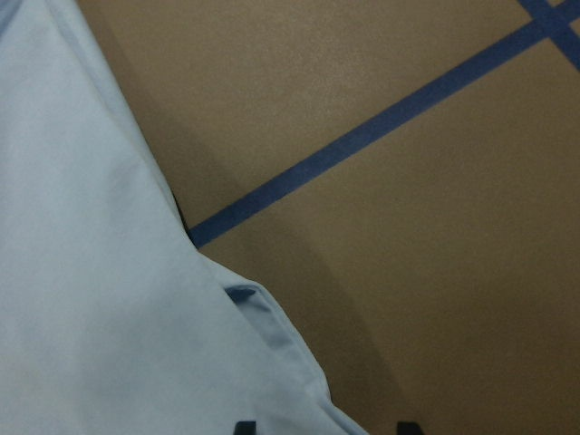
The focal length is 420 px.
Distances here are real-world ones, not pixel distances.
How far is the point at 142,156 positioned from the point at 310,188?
0.255 ft

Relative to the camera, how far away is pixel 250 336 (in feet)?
0.558

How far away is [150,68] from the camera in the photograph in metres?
0.211

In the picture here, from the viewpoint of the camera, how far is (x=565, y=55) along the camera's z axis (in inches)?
7.00

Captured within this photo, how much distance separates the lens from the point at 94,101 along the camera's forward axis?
0.208 meters

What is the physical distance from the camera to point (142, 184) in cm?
18.7

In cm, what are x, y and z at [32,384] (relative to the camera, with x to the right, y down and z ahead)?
(-11.5, 7.5, 18.5)

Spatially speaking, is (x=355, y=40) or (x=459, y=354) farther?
(x=355, y=40)

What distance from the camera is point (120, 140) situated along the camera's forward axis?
19.8 centimetres

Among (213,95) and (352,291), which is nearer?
(352,291)

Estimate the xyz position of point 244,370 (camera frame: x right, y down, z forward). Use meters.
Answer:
(-0.019, 0.062, 0.168)

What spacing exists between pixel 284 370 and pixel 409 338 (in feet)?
0.167

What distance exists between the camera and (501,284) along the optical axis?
0.163 meters

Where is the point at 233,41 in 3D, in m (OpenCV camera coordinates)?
(-0.028, -0.086, 0.206)

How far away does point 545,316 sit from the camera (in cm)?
15.8

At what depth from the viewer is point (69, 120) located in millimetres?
210

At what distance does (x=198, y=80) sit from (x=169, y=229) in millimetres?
77

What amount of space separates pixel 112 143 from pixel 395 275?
143mm

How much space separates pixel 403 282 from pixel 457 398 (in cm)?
4.7

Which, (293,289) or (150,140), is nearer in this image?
(293,289)

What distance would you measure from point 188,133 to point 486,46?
14.0cm
